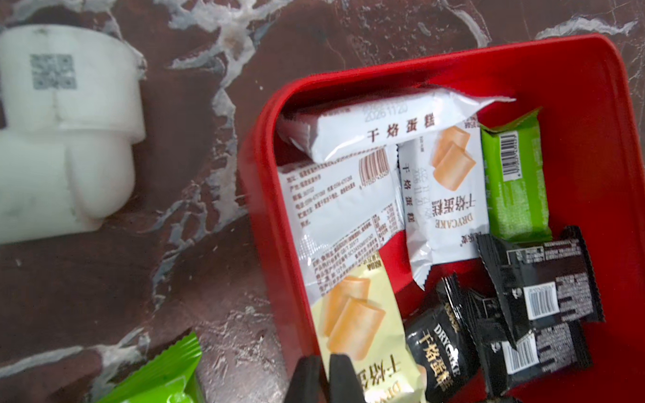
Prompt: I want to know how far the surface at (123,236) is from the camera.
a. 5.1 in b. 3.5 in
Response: a.

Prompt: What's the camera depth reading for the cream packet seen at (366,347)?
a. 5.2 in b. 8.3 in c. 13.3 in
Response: a.

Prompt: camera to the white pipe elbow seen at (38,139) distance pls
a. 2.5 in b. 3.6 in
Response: b.

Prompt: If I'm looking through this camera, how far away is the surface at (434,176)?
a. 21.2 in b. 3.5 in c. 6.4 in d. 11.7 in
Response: c.

